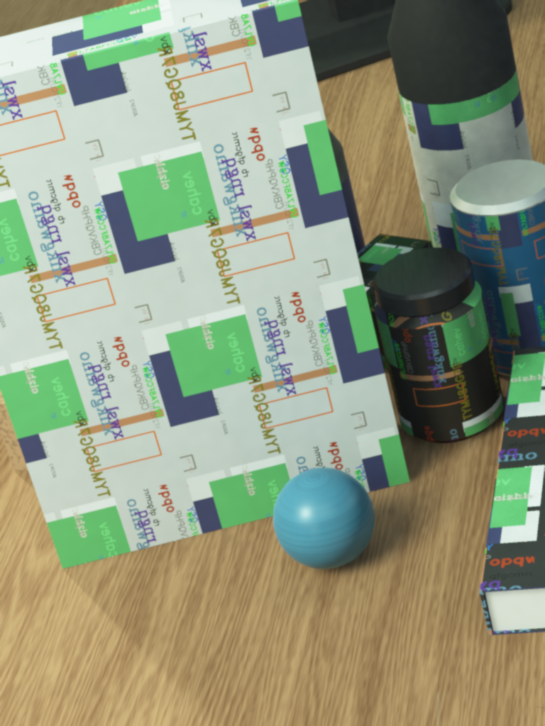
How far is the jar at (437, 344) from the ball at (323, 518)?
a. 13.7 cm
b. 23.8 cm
a
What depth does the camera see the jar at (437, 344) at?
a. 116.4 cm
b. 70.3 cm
a
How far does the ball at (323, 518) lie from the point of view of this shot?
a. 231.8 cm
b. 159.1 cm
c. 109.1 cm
c
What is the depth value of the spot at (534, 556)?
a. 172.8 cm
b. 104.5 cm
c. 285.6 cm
b
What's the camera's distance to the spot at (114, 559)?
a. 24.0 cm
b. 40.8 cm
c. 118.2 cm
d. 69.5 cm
c
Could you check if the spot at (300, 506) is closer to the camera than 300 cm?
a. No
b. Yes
b
